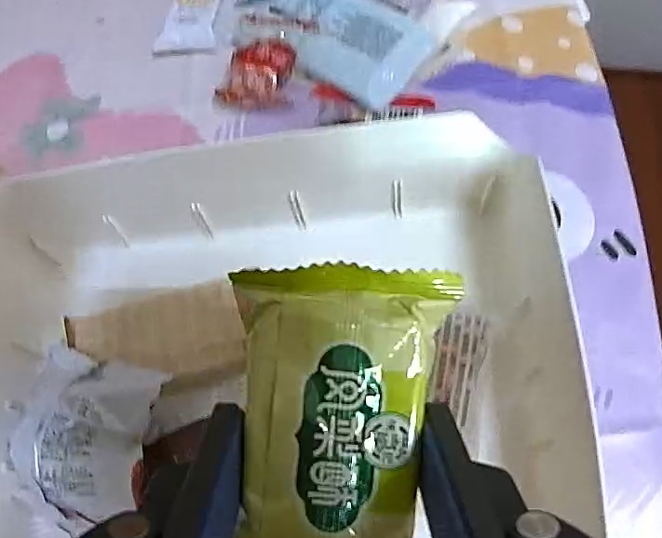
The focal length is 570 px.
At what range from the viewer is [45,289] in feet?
1.16

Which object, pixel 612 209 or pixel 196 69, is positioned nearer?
pixel 612 209

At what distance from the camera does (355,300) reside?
0.11m

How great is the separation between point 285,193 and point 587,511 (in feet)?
0.76

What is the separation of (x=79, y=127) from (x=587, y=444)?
1.374 feet

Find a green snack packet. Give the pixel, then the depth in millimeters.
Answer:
(343, 412), 110 millimeters

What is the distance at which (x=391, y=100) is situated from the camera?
0.38 m

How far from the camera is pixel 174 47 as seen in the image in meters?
0.43

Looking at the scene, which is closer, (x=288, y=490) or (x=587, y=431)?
(x=288, y=490)

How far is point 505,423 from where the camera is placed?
0.29 metres

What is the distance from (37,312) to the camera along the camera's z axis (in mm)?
343

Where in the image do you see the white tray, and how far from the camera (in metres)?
(524, 226), 0.283 metres

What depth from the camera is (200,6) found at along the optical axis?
43.7cm

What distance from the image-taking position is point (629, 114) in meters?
1.16

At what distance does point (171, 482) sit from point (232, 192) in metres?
0.25

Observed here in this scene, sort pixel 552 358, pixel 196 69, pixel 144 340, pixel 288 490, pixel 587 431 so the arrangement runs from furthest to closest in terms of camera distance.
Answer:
pixel 196 69
pixel 144 340
pixel 552 358
pixel 587 431
pixel 288 490

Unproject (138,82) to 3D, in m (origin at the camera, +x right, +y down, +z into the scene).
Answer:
(-0.158, -0.153, 0.431)

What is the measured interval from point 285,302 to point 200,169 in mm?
209

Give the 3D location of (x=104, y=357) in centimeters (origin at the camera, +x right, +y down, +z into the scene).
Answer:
(-13.6, 5.4, 32.2)
